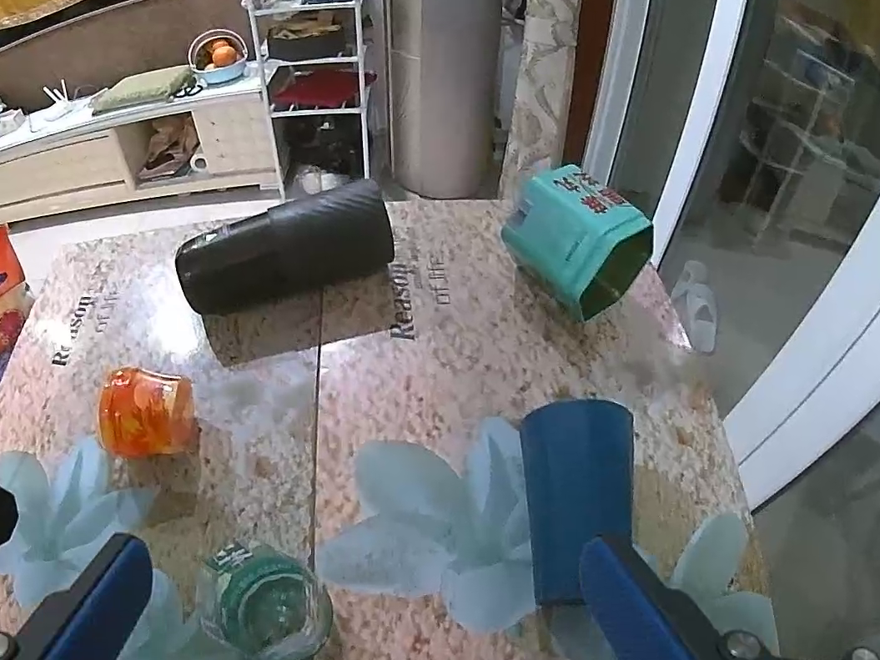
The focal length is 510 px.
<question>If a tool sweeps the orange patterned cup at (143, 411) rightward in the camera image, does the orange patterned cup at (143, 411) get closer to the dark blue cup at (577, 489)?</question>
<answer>yes</answer>
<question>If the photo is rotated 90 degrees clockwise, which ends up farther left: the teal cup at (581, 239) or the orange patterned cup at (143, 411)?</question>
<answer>the orange patterned cup</answer>
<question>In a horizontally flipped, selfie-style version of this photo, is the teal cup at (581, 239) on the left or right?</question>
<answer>left</answer>
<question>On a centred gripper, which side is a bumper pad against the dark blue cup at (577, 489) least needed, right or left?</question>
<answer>left</answer>
